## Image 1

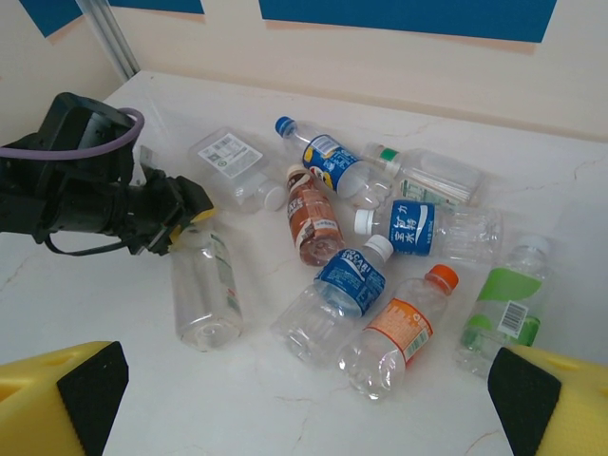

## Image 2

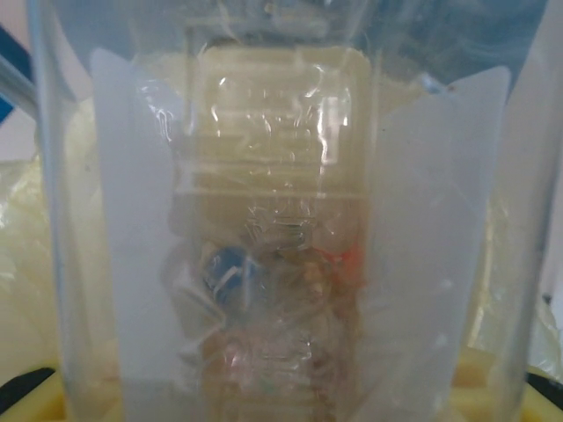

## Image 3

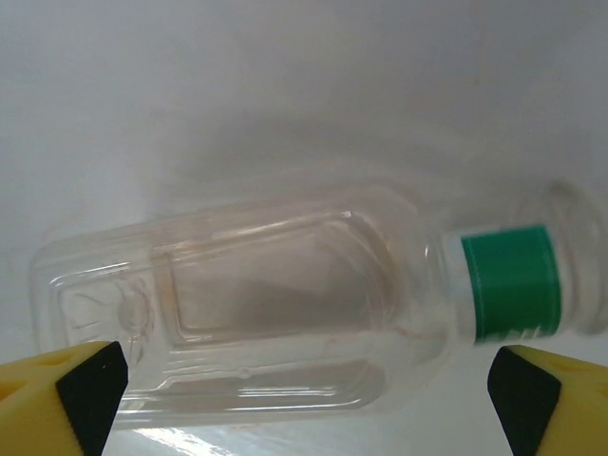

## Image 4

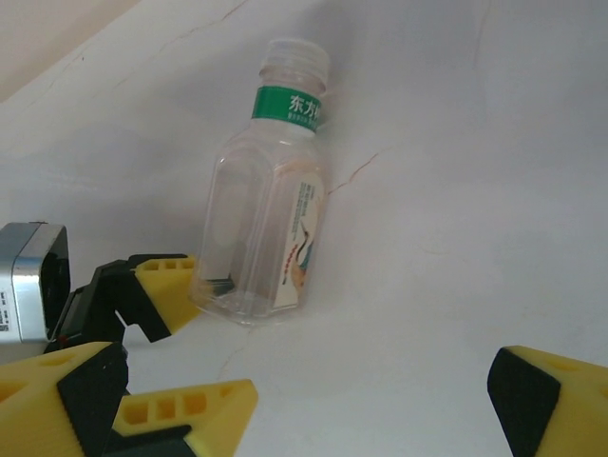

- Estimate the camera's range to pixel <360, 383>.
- Around 22.2cm.
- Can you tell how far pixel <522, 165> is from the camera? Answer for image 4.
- It's roughly 18.8cm from the lens.
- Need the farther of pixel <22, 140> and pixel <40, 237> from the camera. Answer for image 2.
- Pixel <22, 140> is further away.
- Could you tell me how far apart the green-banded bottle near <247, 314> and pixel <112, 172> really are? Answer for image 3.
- They're about 8.2cm apart.
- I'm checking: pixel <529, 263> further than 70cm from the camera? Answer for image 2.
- Nope
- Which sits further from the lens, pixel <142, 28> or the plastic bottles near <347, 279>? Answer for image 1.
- Pixel <142, 28>, by depth.
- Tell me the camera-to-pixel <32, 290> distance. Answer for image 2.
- Around 19.9cm.
